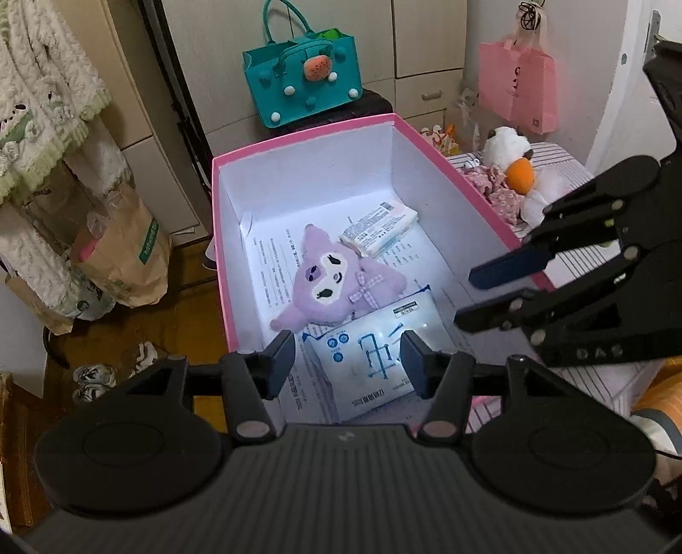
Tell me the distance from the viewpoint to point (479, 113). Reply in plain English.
Looks like 110.3 cm.

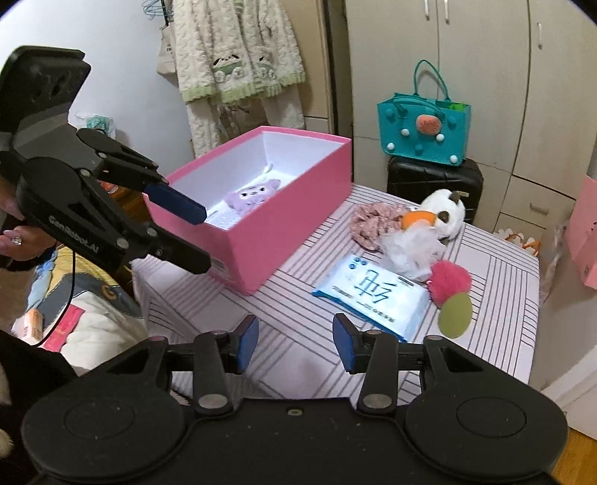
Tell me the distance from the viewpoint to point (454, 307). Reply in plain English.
Looks like 26.8 cm.

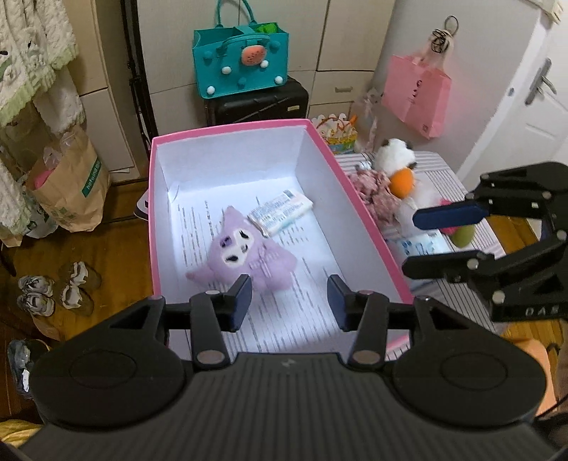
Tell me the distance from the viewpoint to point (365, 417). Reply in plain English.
Looks like 4.1 cm.

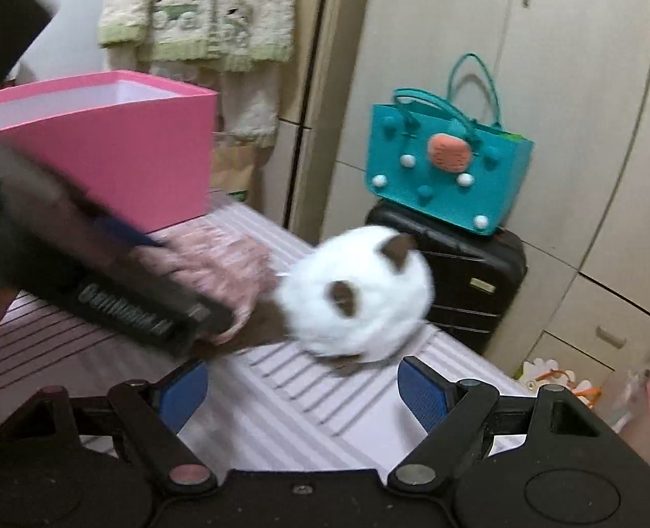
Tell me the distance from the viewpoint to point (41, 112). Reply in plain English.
Looks like 30.9 cm.

